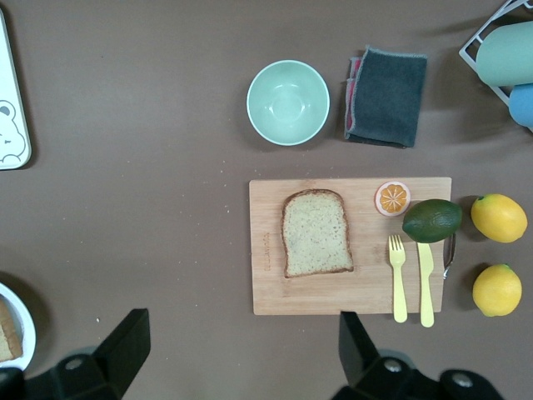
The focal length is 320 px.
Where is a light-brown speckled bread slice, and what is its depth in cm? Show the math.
Position in the image: (313, 216)
Edges: (310, 189), (319, 272)
Size in pixels = √((319 - 310)² + (272 - 189)²) = 83 px
Actual size ≈ 14.5 cm
Distance from the camera = focal length · actual size / size in pixels = 320 · 14.5 / 83 = 55.9 cm
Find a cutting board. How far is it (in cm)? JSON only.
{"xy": [361, 291], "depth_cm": 55.6}
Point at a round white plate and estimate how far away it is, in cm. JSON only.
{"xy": [25, 327], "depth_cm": 56.6}
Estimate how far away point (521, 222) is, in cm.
48.6
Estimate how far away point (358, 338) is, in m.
0.122
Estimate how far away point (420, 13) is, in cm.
49.0
